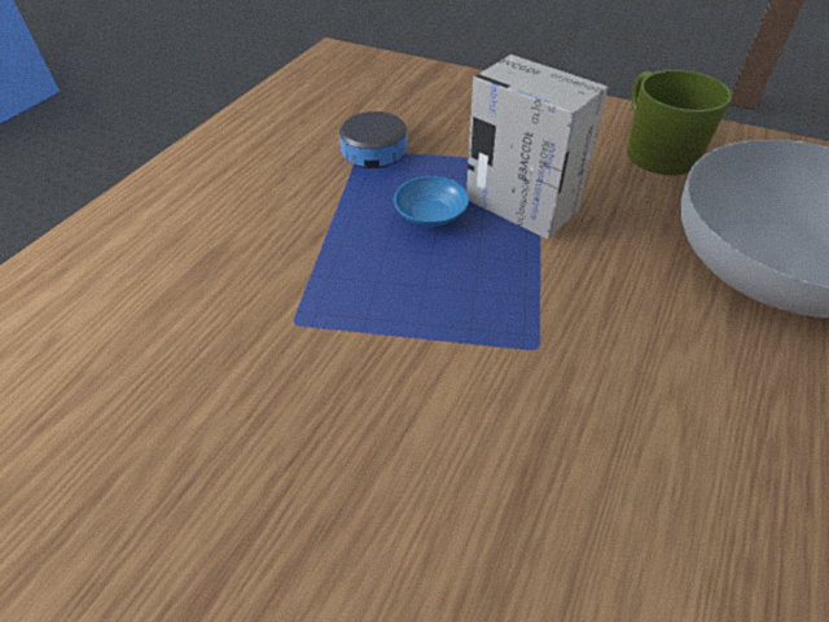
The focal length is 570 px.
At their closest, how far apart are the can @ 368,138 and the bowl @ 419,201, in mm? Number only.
66
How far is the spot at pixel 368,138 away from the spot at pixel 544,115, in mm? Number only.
246
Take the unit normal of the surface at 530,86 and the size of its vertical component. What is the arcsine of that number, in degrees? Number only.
90
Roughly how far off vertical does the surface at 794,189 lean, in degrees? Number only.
42
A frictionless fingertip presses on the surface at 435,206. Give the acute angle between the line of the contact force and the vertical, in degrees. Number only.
1
